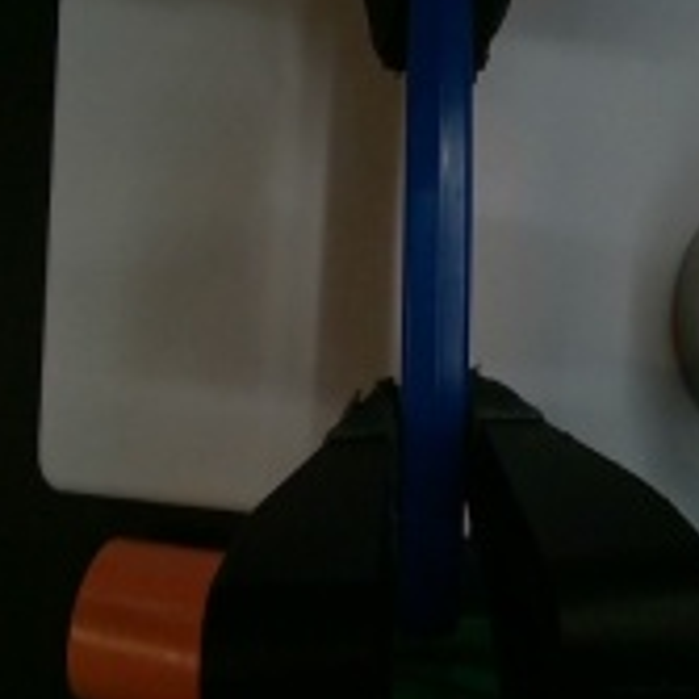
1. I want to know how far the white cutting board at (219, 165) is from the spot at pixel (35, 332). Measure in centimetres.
Approximately 7.2 cm
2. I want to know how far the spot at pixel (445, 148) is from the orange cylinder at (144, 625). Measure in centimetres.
Approximately 13.3 cm
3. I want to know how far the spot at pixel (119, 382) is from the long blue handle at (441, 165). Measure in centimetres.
Approximately 13.0 cm
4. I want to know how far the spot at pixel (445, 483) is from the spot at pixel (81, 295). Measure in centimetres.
Approximately 14.3 cm
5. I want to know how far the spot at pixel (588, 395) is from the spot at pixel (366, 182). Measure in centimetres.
Approximately 8.0 cm
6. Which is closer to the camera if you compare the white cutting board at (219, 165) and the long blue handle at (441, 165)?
The long blue handle
